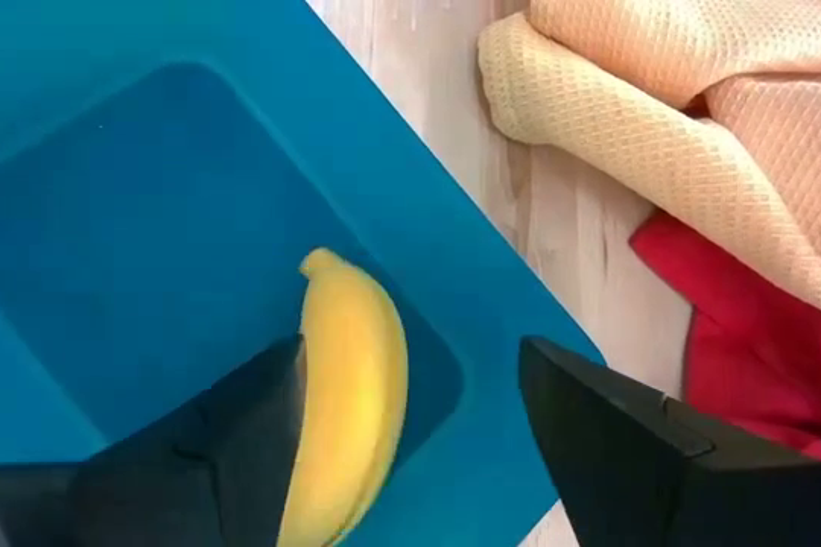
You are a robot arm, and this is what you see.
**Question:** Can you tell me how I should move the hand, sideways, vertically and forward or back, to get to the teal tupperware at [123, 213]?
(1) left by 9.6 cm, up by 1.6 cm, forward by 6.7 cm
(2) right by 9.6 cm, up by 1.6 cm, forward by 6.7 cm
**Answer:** 1

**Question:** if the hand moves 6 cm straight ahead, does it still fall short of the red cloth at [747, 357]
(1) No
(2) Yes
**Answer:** 2

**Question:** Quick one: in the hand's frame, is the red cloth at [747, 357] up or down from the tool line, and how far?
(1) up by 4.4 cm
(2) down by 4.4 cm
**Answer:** 2

